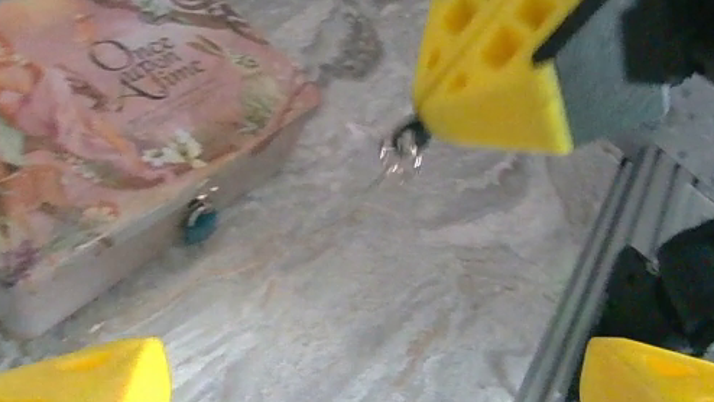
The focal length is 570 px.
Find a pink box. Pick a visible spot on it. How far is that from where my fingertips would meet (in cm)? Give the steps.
Where the fingertips would meet: pixel (374, 370), depth: about 9.3 cm
Pink box: pixel (68, 113), depth: about 33.7 cm
Forward = object depth - fingertip depth = 33.7 - 9.3 = 24.4 cm
Right of the fingertips: about -18.0 cm
Down from the fingertips: about -6.1 cm
Distance = sqrt(forward^2 + right^2 + down^2) = sqrt(24.4^2 + (-18.0)^2 + (-6.1)^2) = 30.9 cm
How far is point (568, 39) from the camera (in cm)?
12.9
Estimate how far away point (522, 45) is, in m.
0.139
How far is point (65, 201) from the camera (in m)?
0.305
